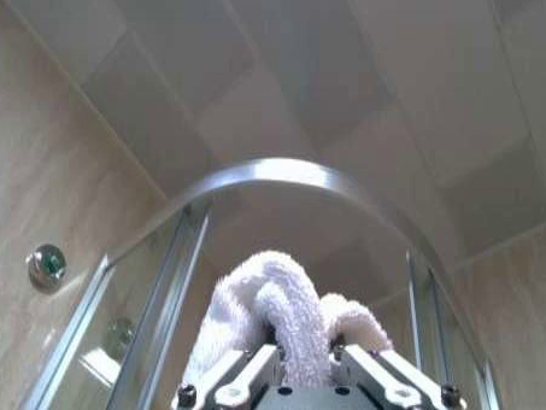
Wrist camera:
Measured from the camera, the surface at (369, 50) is 1173 millimetres away.
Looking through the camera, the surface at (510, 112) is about 1153 millimetres away.
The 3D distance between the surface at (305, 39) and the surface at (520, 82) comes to 629 millimetres.
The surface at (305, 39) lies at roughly 1199 millimetres from the camera.
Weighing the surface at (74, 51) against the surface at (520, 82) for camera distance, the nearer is the surface at (520, 82).
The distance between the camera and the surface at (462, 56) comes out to 1114 millimetres.
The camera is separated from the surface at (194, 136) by 1423 millimetres.
